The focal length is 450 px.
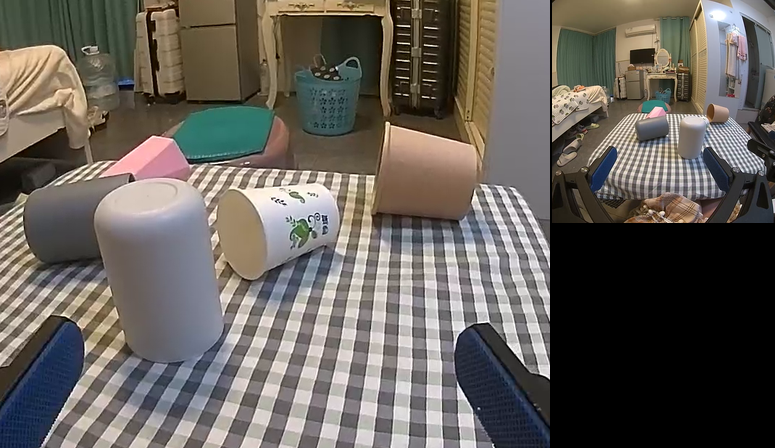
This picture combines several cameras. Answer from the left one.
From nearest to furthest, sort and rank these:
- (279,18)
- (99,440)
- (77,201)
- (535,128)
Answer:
(99,440)
(77,201)
(535,128)
(279,18)

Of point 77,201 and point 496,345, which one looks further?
point 77,201

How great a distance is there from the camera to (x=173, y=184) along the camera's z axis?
26.6 cm

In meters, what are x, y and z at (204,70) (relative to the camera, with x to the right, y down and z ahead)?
(-0.459, -0.981, 2.742)

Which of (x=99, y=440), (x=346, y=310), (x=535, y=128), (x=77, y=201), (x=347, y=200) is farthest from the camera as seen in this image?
(x=535, y=128)

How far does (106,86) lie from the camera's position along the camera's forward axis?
2.828 m

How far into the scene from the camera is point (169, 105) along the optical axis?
9.469ft

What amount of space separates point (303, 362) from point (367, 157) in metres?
1.730

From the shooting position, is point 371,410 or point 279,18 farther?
point 279,18

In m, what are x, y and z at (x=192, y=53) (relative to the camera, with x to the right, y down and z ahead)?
(-0.528, -1.084, 2.698)

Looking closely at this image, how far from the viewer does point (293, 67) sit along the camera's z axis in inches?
108.98

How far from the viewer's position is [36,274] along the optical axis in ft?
1.177

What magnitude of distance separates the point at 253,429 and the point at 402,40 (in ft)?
7.910

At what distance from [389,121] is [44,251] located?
7.373 ft

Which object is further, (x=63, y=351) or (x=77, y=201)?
(x=77, y=201)

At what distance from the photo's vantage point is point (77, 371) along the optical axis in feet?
0.337

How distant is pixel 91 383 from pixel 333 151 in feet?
6.003

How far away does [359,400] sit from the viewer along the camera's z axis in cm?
23.7

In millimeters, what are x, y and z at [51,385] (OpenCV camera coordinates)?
(-51, 38, 89)

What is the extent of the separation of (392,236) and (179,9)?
2.666 m

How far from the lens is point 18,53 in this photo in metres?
1.502

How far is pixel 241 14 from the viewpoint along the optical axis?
2.569 m

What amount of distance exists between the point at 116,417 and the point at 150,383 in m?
0.033
